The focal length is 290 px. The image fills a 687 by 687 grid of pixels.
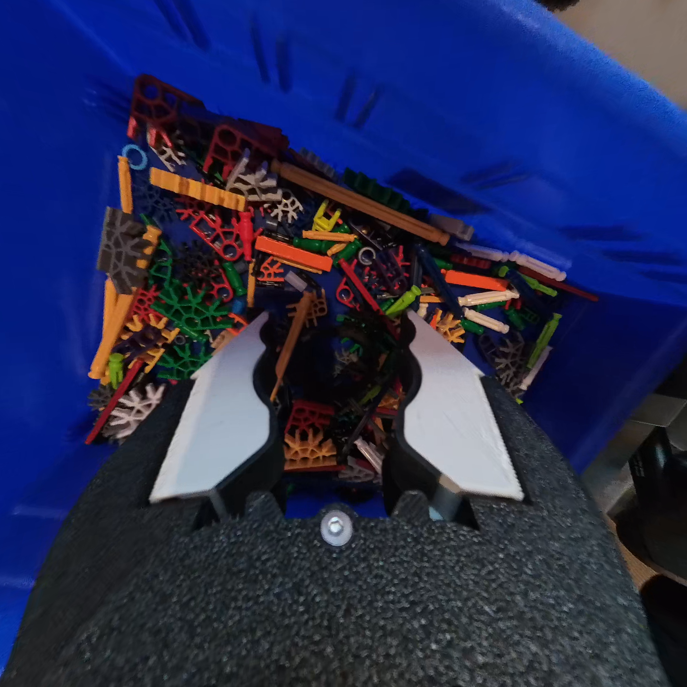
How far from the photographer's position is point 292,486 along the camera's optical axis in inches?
7.30

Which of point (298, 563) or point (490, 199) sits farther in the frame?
point (490, 199)

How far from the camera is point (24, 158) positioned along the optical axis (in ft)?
0.29

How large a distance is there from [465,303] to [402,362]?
8.0 centimetres

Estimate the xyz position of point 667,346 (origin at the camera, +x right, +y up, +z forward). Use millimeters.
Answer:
(162, -2, 145)

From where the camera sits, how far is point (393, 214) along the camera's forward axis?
0.13 metres

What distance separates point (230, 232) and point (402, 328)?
95mm

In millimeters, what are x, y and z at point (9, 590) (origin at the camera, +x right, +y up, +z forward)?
(-127, -94, 110)

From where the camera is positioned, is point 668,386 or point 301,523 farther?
point 668,386

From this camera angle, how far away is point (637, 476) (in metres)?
0.25

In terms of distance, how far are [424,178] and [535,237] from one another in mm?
59

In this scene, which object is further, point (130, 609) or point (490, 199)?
point (490, 199)

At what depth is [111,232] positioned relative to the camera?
0.13 m

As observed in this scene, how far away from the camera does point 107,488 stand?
62mm

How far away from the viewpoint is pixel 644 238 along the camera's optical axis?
0.09 metres

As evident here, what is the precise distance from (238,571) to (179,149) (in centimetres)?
15.4

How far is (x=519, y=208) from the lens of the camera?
10.5 centimetres

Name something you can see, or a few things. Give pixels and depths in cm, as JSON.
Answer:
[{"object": "slanted orange rod", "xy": [293, 334], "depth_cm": 15.1}, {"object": "blue bin", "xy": [446, 93], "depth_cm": 6.4}, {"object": "black tyre", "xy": [316, 356], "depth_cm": 16.5}]
